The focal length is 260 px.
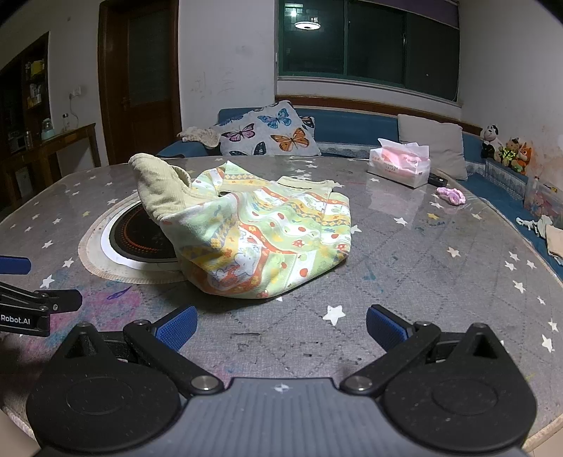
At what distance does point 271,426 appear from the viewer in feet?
0.14

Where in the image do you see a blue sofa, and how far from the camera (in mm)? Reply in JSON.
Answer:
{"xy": [352, 130], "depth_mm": 1789}

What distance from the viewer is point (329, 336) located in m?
0.20

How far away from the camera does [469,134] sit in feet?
5.52

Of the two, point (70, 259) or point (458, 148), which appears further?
point (458, 148)

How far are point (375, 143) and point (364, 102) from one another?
512 millimetres

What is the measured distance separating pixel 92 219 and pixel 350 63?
2767mm

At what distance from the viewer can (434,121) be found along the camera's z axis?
161.6cm

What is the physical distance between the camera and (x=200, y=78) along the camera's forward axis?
1744 millimetres

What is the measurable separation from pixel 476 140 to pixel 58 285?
2.64 meters

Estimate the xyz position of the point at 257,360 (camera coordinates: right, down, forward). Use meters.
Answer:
(-0.018, 0.088, 0.181)

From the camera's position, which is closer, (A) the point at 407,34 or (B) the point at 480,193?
(B) the point at 480,193

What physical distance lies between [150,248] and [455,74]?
3412 millimetres

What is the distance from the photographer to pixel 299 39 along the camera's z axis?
204.3 centimetres

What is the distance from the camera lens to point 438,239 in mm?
322

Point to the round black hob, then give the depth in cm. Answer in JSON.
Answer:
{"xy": [141, 232], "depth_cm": 34.3}

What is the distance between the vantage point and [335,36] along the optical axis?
201.4 cm

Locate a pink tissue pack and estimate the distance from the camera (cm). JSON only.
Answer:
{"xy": [401, 165], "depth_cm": 48.7}

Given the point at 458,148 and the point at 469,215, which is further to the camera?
the point at 458,148

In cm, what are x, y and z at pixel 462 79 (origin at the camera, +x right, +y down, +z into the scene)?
(206.4, -186.5, 199.1)

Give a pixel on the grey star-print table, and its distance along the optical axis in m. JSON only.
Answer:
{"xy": [440, 264], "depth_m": 0.274}

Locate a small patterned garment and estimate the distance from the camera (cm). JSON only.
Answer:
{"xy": [267, 239], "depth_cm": 26.8}
